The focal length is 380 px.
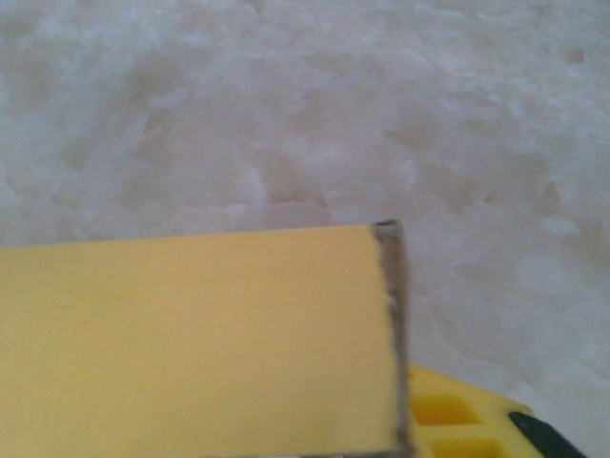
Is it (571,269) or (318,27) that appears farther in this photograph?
(318,27)

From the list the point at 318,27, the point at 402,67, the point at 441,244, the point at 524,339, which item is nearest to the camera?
the point at 524,339

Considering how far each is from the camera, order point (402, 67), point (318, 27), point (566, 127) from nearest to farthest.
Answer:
1. point (566, 127)
2. point (402, 67)
3. point (318, 27)

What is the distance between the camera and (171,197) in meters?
0.208

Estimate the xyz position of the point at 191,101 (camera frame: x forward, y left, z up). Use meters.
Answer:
(0.239, 0.073, 0.084)

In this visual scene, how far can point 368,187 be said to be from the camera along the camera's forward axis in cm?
20.5

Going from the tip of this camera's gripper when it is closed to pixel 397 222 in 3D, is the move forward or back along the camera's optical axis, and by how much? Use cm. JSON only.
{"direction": "forward", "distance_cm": 10.1}

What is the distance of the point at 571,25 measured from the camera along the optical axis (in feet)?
0.834

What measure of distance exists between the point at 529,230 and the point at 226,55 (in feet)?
0.714

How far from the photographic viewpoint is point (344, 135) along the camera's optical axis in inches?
8.72

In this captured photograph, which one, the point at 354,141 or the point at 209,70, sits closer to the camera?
the point at 354,141

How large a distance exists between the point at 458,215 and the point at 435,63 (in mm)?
113

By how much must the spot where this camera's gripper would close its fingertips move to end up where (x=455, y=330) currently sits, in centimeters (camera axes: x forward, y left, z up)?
(7.7, -6.8, -0.9)

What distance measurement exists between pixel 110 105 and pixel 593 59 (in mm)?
314

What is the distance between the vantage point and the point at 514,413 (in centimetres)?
6.4

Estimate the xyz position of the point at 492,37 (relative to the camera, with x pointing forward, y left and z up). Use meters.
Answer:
(0.253, -0.127, 0.133)

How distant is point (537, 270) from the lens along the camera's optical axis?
18.1cm

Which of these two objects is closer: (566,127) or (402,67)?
(566,127)

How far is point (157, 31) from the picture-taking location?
27.2 centimetres

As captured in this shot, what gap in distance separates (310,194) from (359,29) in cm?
14.0

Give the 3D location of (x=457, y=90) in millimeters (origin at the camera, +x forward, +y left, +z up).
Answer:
(233, -96, 89)

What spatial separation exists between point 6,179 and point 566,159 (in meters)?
0.323

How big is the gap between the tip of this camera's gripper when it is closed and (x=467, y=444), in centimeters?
4.3

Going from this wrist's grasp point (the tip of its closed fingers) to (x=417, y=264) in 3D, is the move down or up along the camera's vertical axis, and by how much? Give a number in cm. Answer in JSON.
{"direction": "up", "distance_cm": 2.0}

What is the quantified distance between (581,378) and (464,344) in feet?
0.162

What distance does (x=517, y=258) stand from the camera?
0.184 meters

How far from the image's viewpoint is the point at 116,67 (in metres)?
0.257
